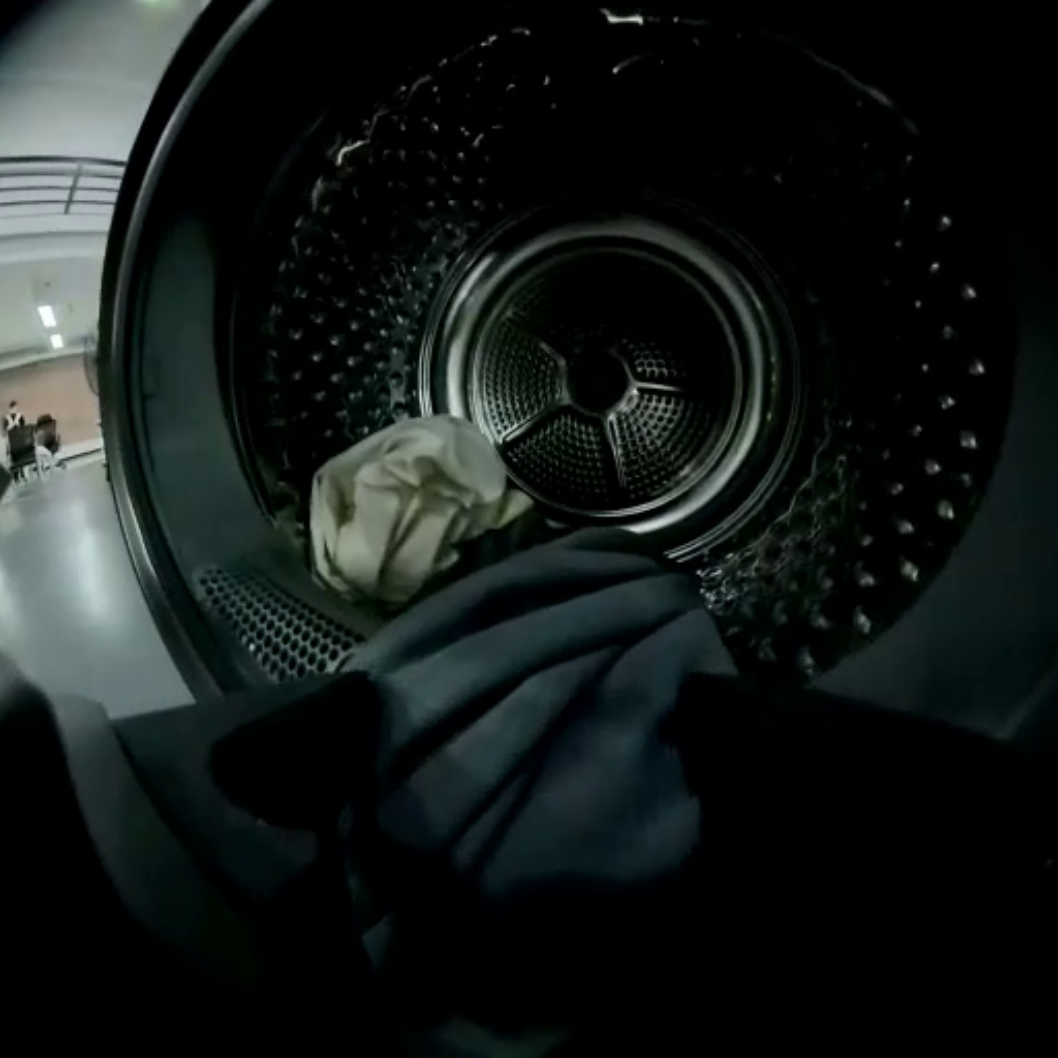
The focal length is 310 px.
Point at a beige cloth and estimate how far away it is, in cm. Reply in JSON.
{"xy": [403, 509], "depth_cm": 21.4}
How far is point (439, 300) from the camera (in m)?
0.431
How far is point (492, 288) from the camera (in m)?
0.431
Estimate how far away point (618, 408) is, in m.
0.442
